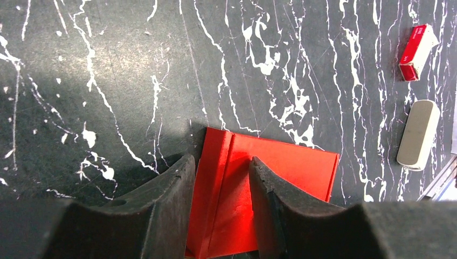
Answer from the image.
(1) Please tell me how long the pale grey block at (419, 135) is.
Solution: Approx. 11 cm
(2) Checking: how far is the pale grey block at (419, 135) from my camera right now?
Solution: Approx. 34 cm
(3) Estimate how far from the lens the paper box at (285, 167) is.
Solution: Approx. 17 cm
